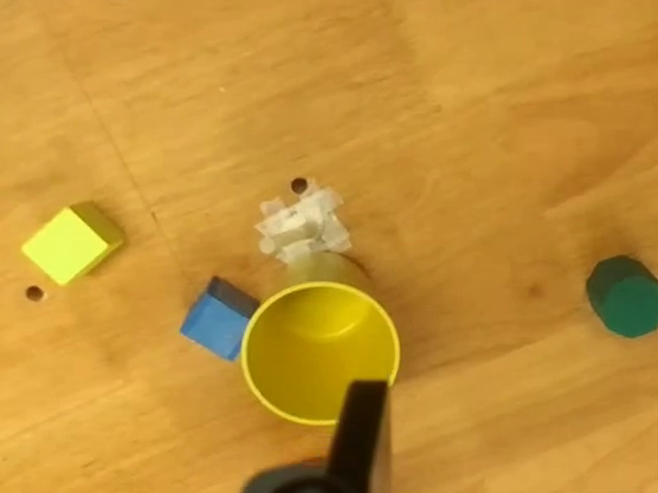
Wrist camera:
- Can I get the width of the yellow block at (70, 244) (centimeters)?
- 4.3cm
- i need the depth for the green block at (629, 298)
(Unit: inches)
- 19.1in
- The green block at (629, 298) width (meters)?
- 0.052m
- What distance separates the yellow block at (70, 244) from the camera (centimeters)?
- 44.9cm
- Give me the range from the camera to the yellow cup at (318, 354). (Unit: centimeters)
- 49.8cm
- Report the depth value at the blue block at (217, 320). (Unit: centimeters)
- 47.4cm
